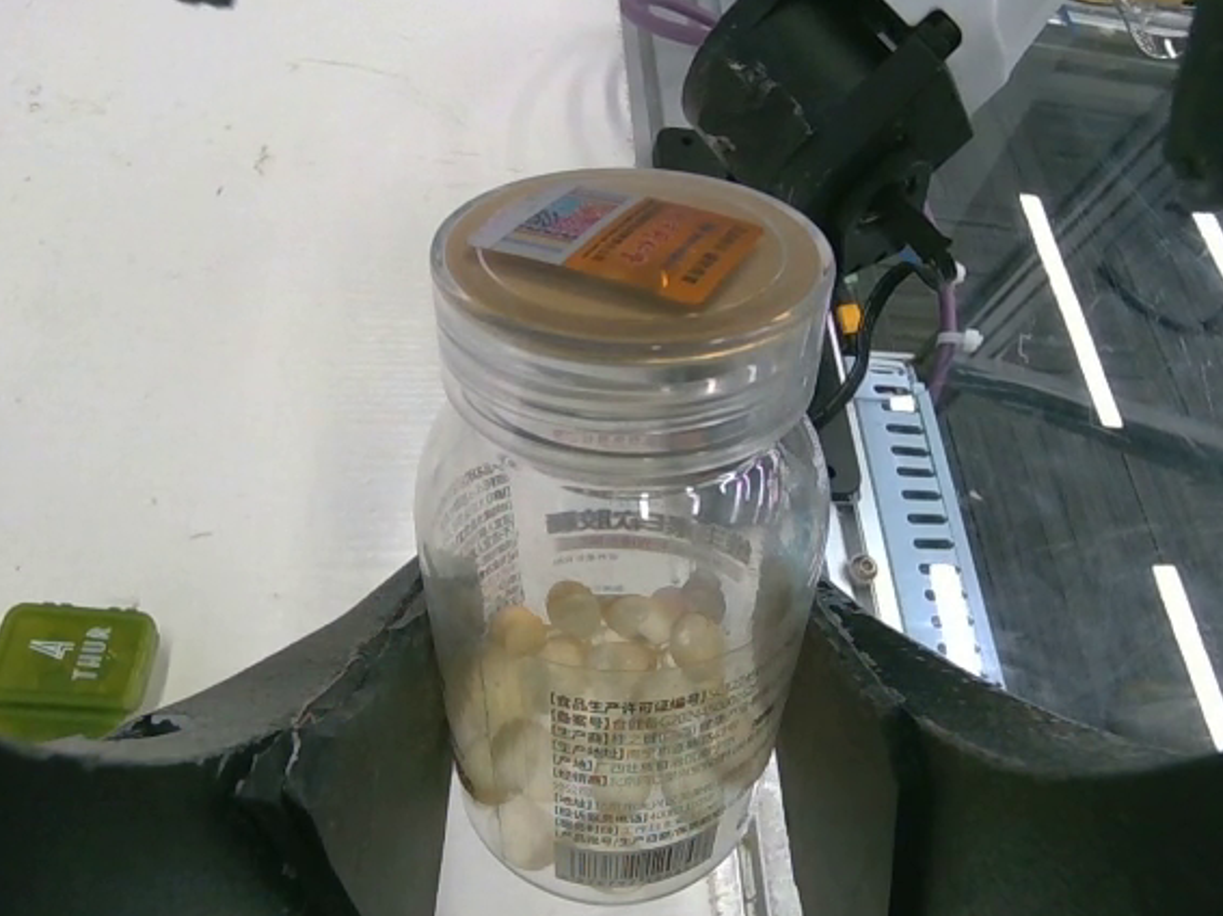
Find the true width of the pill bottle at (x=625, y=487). Something like 4.8 centimeters.
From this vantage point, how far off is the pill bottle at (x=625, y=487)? It's about 8.2 centimeters away.
